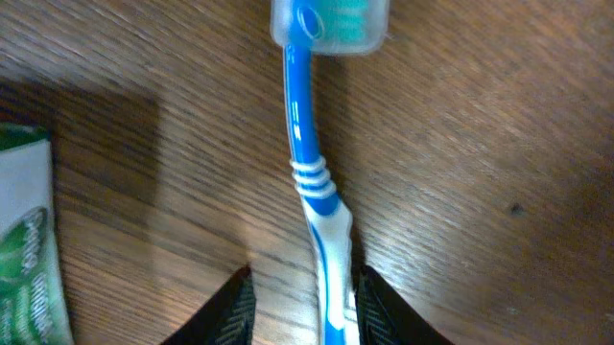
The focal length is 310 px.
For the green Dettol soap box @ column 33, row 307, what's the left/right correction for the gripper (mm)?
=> Close to 69 mm left.
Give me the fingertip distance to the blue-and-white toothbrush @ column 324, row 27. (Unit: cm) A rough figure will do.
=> Looks like 7 cm.
